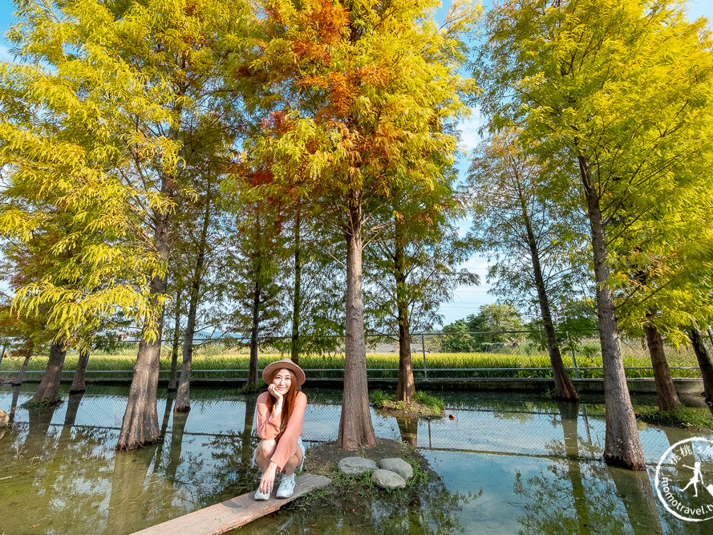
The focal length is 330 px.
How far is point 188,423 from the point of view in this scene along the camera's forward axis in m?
8.03

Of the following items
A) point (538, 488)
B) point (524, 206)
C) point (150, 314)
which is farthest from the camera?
point (524, 206)

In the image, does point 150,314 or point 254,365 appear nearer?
point 150,314

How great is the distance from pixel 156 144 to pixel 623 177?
785 centimetres

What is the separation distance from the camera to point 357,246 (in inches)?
241

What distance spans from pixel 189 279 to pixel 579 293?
462 inches

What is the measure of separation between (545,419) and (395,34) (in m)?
8.56

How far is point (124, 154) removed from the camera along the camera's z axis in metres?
5.98

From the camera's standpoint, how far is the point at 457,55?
246 inches

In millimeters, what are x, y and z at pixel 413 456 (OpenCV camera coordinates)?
(861, 2866, 4991)

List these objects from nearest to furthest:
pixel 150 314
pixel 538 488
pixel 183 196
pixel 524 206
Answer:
pixel 538 488 → pixel 150 314 → pixel 183 196 → pixel 524 206

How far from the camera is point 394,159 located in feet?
17.5

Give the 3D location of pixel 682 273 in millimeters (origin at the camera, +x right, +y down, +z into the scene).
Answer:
(4353, 77, 4462)

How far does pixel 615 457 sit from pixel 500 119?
5596 millimetres

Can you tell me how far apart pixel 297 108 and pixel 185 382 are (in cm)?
814

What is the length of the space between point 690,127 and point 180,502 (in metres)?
8.00

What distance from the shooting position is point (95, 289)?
6527 mm

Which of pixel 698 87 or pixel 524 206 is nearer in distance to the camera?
pixel 698 87

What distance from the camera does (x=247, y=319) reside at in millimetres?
12141

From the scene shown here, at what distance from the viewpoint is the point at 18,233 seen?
5.24 metres

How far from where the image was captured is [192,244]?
9934 mm

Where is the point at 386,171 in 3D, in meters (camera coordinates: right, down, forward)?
(0.54, -1.75, 6.00)
